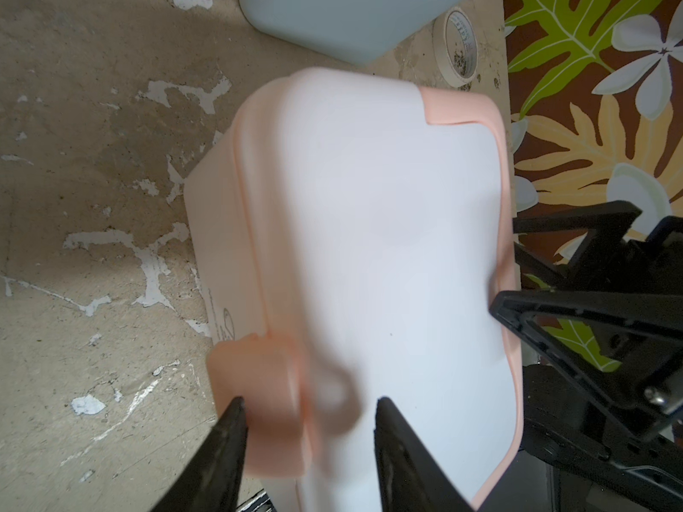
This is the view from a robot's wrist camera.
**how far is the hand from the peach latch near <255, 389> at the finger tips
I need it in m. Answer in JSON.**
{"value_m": 0.021}

